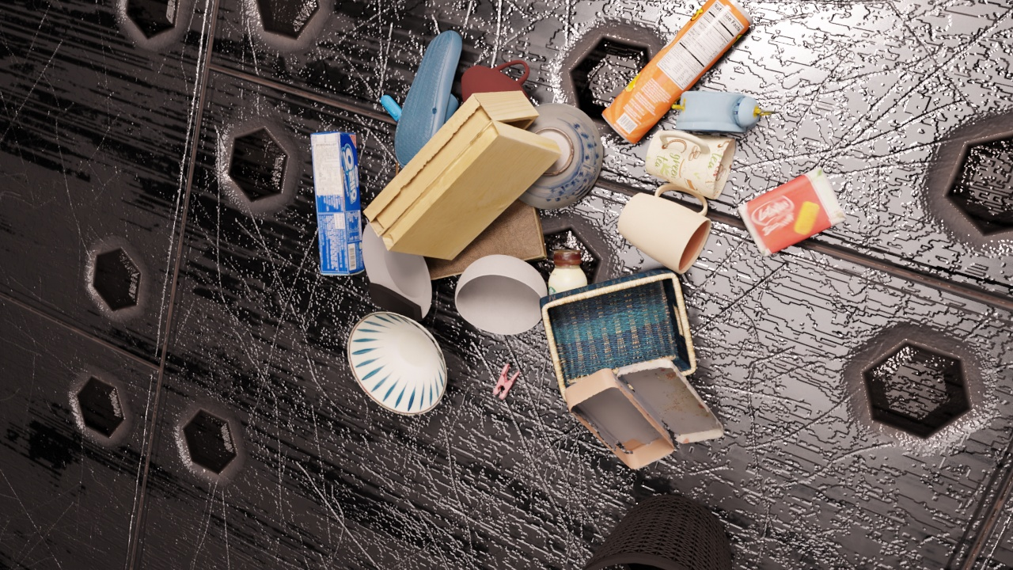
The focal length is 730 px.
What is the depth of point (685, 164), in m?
0.90
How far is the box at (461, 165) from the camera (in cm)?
97.9
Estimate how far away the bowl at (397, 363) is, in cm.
114.8
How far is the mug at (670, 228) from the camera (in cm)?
98.1
